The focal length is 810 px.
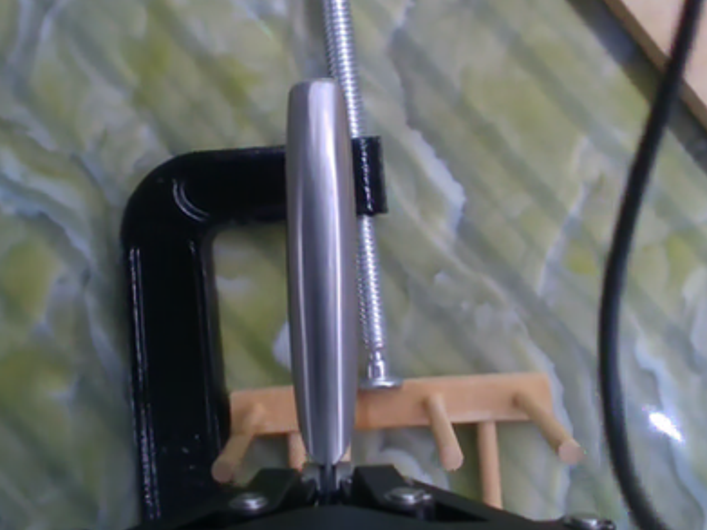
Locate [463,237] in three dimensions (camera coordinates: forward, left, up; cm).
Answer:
(41.1, -5.6, 1.4)

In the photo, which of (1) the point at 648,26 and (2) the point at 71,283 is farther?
(2) the point at 71,283

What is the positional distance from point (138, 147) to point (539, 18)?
0.695ft

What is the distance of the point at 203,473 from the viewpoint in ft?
1.33

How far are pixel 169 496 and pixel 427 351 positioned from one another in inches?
5.80

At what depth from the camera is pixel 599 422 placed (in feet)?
1.35

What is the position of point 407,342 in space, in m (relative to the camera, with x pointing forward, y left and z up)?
(0.414, -0.027, -0.039)

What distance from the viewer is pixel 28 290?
1.379ft

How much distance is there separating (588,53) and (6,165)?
0.984ft

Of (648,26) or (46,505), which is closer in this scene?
(648,26)

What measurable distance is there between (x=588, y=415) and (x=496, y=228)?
4.08 inches

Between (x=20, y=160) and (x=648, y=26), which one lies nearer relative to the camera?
(x=648, y=26)

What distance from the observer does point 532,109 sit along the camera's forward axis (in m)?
0.41

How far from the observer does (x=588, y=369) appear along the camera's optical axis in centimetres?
41.1

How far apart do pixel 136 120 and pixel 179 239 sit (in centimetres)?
6.7

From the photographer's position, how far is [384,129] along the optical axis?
411 mm

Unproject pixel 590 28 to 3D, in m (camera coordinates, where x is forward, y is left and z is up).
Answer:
(0.405, -0.117, 0.117)

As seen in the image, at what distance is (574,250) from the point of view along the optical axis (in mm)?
409

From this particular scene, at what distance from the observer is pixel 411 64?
409 mm

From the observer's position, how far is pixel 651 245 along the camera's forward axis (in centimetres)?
40.8

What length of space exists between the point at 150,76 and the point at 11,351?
0.521 ft
